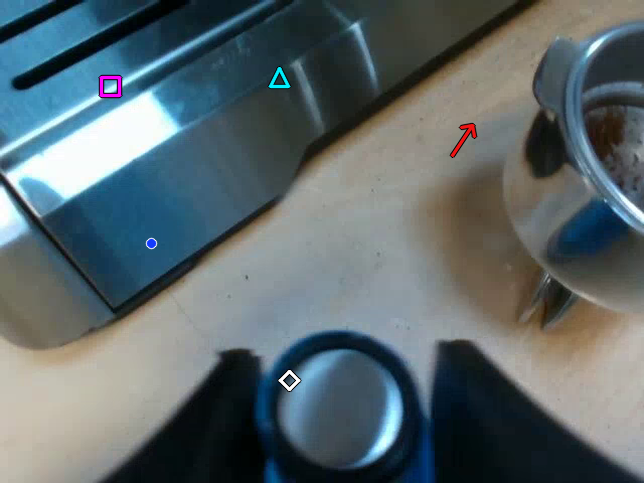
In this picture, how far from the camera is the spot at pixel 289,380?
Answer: 8.7 centimeters
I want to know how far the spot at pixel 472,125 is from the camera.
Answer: 20.2 centimeters
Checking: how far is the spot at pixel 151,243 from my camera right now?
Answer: 14.6 centimeters
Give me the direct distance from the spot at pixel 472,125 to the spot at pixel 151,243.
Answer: 11.3 centimeters
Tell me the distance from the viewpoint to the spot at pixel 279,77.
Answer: 14.4 centimeters
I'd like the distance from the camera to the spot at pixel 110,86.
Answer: 13.2 centimeters
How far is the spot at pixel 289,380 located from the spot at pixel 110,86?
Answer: 8.2 centimeters
